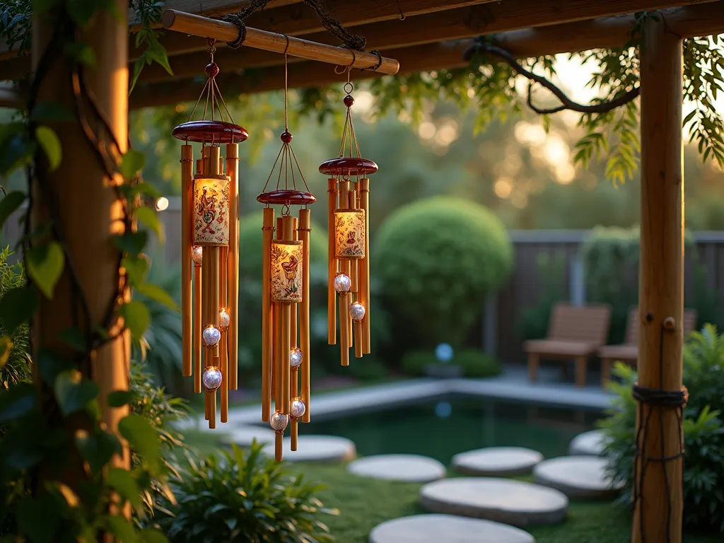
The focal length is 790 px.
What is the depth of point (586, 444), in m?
5.54
